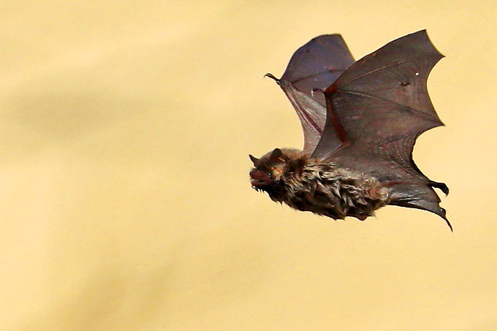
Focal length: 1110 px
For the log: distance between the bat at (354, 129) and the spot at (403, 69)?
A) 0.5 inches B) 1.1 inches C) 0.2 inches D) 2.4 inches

B) 1.1 inches

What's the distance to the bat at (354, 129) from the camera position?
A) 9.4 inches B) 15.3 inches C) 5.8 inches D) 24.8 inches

B) 15.3 inches

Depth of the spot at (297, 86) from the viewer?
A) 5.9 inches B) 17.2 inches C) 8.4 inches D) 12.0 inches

B) 17.2 inches

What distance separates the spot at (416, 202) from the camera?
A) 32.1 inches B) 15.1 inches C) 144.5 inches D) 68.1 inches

B) 15.1 inches

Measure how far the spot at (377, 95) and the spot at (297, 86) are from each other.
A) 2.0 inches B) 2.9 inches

A) 2.0 inches

